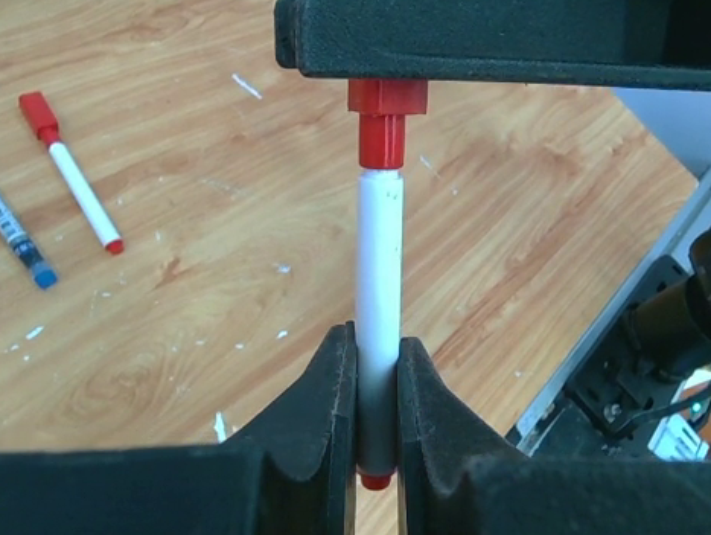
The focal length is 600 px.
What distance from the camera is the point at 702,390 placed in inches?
15.67

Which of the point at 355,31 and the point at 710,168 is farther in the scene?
the point at 710,168

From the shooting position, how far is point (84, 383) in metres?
0.293

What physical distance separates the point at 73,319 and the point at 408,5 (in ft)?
0.879

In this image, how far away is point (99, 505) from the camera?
0.033 meters

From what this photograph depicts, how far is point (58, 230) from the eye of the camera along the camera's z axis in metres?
0.324

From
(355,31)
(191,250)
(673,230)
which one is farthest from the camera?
(673,230)

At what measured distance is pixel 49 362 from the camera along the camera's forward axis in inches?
11.48

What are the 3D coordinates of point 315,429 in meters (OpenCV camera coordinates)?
(-0.006, 0.023, 0.087)

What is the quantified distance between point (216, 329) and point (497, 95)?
35.0 cm

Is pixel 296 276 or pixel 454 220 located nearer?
pixel 296 276

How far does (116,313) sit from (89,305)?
0.014 meters

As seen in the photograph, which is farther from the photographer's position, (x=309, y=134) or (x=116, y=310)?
(x=309, y=134)

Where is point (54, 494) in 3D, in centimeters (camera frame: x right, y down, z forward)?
(-1.7, 1.3, 3.4)

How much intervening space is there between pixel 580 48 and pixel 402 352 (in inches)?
2.70

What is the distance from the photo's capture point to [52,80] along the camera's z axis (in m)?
0.366

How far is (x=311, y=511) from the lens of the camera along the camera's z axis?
0.062 meters

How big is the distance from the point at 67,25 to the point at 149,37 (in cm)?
5.0

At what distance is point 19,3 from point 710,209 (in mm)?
629

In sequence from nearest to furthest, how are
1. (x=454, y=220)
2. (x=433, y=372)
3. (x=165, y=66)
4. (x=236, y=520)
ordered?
(x=236, y=520), (x=433, y=372), (x=165, y=66), (x=454, y=220)

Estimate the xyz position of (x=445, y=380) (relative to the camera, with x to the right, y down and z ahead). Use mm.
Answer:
(57, 71, 375)

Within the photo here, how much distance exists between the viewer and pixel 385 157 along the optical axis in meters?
0.110

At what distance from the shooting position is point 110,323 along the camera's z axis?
0.311 metres
